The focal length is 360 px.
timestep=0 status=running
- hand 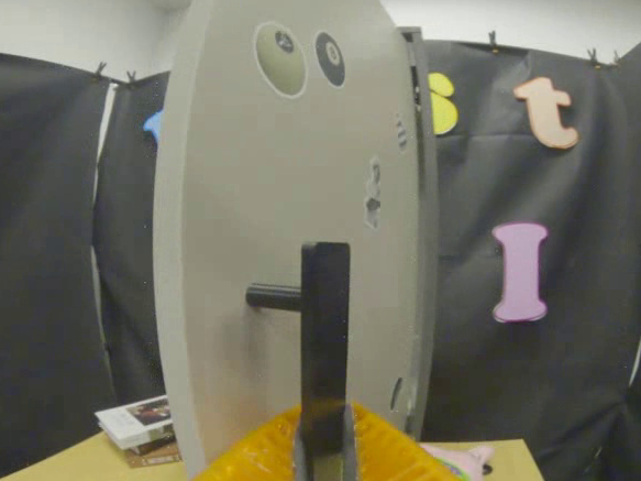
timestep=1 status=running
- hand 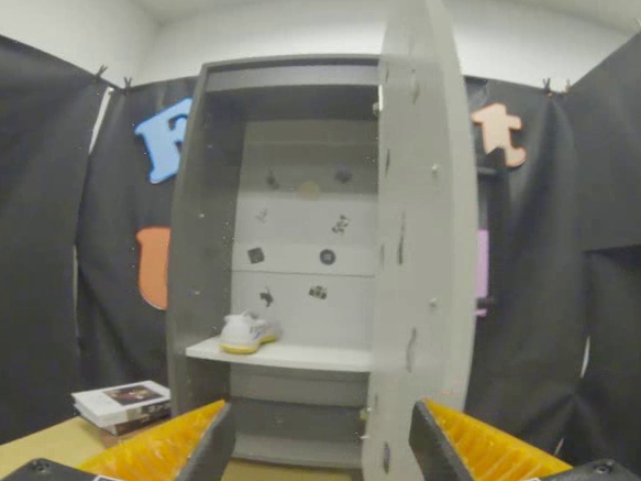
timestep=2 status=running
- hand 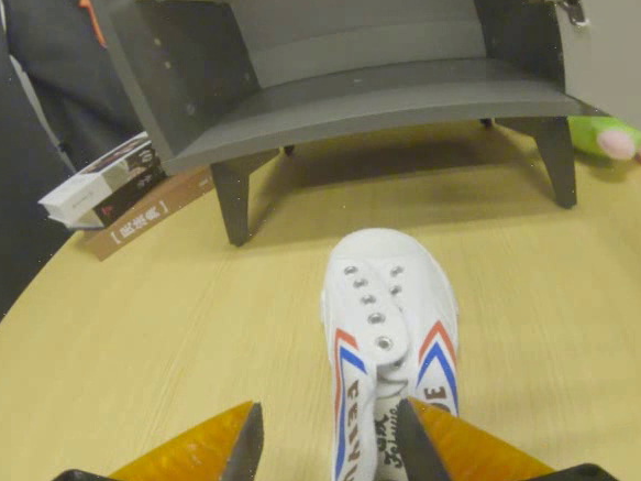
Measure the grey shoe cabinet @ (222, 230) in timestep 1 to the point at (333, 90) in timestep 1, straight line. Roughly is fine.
419 mm
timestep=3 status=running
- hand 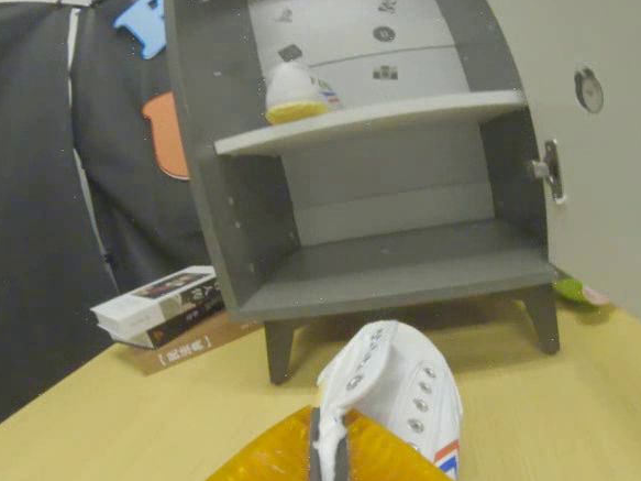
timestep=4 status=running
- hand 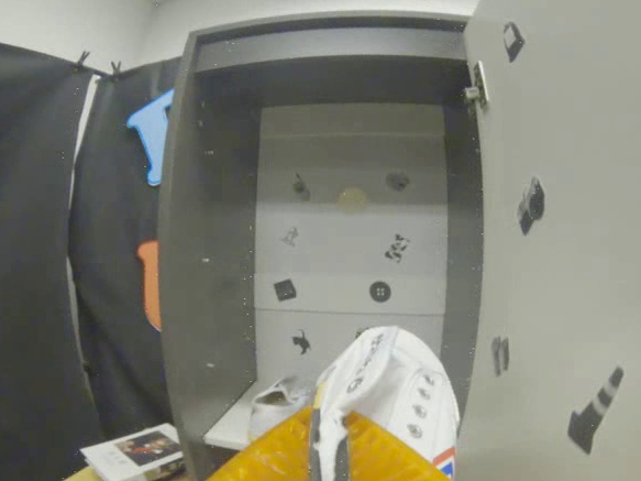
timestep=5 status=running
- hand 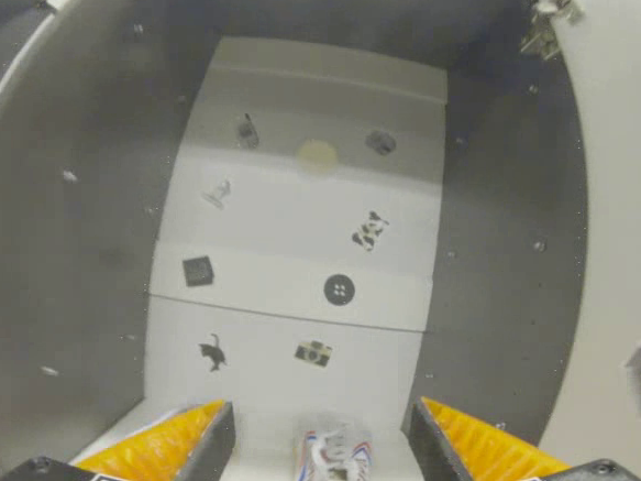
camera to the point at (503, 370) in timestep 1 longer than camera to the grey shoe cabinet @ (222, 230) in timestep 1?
Yep
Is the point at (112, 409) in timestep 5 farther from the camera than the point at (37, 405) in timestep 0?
Nope
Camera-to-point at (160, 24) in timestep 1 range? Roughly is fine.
1847 mm
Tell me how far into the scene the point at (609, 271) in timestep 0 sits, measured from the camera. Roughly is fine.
797 mm
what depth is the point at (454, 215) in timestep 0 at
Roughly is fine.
960 mm
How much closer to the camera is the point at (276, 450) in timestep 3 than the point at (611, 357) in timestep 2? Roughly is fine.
70 mm
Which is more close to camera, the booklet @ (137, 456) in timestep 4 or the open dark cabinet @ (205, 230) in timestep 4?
The open dark cabinet
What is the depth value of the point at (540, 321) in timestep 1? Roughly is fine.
986 mm
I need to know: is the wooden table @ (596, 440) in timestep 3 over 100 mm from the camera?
Yep
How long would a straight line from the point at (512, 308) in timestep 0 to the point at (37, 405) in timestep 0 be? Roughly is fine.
1572 mm
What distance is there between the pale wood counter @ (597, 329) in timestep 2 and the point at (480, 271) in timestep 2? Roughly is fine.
111 mm
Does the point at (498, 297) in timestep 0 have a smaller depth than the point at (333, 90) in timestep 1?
Nope
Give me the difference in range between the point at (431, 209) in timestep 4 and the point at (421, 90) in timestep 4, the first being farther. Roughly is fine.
103 mm
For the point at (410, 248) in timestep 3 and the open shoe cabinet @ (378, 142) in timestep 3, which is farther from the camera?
The open shoe cabinet @ (378, 142) in timestep 3
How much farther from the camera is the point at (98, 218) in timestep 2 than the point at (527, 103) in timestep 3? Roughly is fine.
132 mm
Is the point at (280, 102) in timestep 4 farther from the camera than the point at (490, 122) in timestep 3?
Yep
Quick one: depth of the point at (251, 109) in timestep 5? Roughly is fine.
449 mm
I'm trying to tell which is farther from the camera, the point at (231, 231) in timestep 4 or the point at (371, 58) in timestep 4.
The point at (231, 231) in timestep 4
